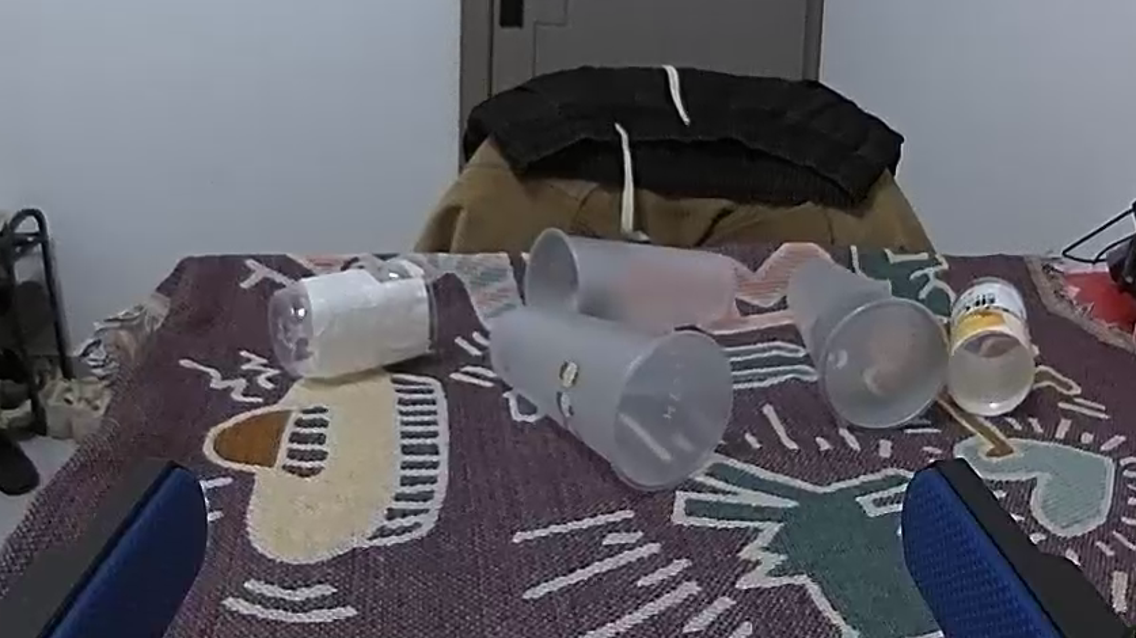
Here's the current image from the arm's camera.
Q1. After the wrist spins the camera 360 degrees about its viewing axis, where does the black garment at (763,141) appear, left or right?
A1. Right

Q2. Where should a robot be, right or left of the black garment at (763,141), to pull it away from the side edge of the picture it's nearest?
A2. Left

